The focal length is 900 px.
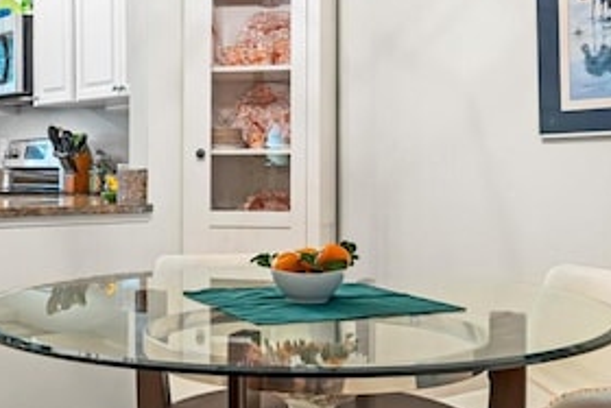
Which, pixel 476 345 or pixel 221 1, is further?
pixel 221 1

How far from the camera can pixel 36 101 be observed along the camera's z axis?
15.0 feet

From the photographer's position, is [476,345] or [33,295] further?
[33,295]

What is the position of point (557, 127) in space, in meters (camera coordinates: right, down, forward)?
(0.77, -0.24, 2.82)

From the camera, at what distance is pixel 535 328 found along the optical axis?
5.42 feet

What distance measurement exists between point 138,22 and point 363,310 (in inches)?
76.0

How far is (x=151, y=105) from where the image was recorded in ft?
10.9

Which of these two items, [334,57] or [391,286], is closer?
[391,286]

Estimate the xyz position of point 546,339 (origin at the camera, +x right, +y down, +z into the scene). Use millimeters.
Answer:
(396, 222, 1539)

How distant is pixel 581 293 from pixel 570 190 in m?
0.56

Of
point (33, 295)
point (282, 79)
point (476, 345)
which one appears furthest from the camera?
point (282, 79)

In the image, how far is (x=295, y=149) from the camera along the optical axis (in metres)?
3.26

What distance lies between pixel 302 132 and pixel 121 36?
45.3 inches

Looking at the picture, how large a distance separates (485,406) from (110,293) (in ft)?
3.17

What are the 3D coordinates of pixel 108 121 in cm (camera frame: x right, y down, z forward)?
(-105, -44, 469)

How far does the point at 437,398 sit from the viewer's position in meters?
2.38

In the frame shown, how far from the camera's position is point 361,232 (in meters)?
3.41

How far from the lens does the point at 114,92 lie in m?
3.92

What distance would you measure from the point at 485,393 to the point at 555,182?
782 mm

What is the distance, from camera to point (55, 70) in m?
4.37

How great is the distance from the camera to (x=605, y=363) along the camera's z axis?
2279 mm

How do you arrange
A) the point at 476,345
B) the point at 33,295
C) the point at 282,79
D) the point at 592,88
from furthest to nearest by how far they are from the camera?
the point at 282,79 → the point at 592,88 → the point at 33,295 → the point at 476,345

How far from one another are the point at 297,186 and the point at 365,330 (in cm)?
168
